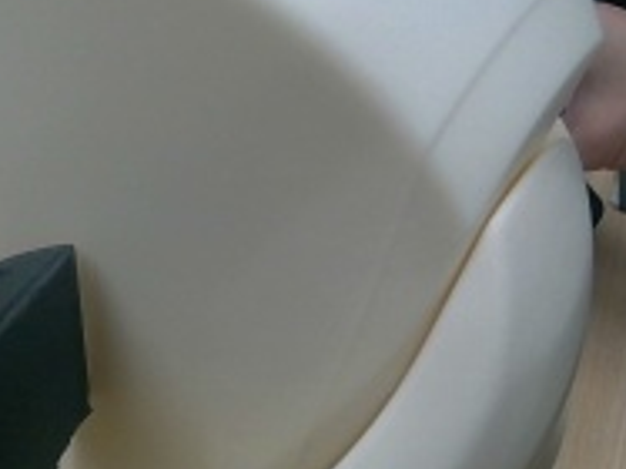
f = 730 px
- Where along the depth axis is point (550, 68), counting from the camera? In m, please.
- 0.086 metres
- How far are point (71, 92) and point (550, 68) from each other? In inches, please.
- 2.3 inches
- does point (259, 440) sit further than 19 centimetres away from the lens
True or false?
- false
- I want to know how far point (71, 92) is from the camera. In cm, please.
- 9.1 centimetres
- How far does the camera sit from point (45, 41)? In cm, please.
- 9.0 centimetres
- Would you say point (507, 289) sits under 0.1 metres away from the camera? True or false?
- true
